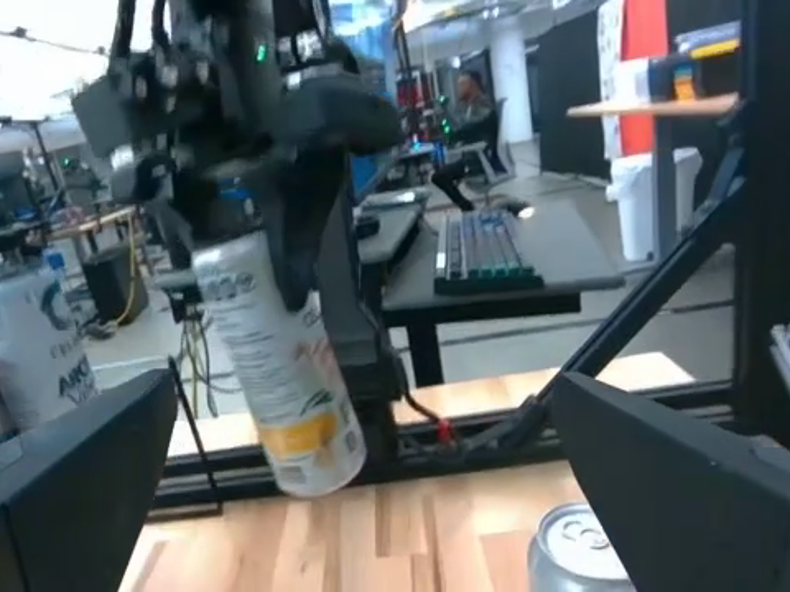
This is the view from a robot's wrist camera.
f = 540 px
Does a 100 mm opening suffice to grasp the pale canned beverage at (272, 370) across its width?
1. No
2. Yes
2. Yes
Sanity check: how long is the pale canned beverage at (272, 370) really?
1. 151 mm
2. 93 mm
1. 151 mm
